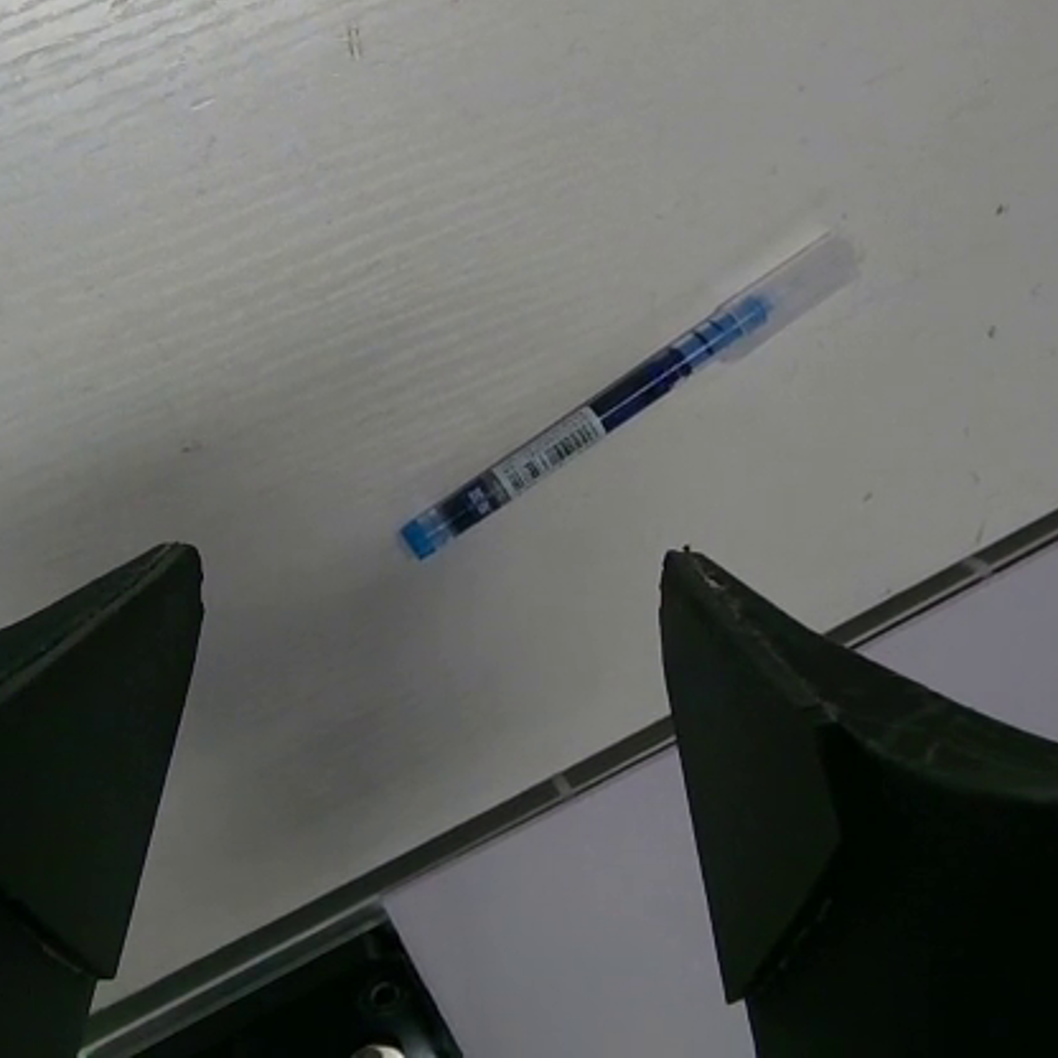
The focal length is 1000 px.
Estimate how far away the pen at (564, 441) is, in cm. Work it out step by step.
Physical size ≈ 14.5 cm
Edges: (408, 545), (853, 249)
Size in the image = √((853 − 408)² + (545 − 249)²) = 534 px
Distance = focal length × physical size / size in the image = 1000 × 14.5 / 534 = 27.2 cm
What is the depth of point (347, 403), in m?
0.244
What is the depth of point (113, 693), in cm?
11.5
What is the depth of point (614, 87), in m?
0.242
